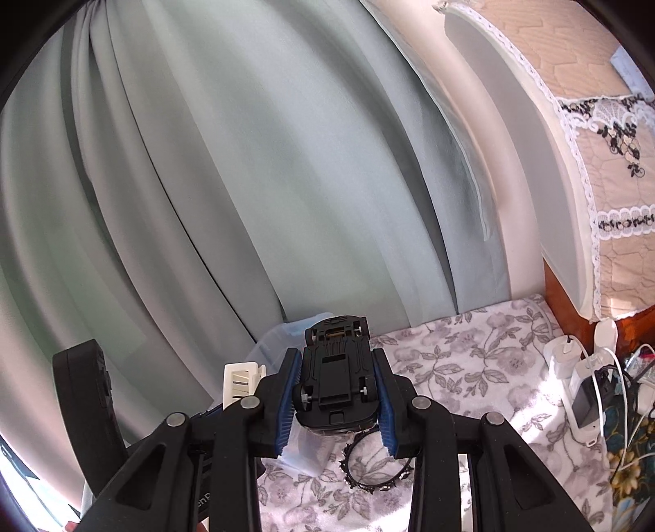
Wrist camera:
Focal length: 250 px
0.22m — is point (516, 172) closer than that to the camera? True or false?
false
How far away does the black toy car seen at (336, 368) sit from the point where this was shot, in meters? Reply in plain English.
0.106m.
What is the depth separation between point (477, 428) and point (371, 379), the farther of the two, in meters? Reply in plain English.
Something like 0.034m.
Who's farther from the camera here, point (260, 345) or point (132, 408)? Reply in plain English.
My answer is point (260, 345).
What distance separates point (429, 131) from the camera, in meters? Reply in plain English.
The depth is 0.305m.
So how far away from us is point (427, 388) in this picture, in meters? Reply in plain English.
About 0.410m from the camera.
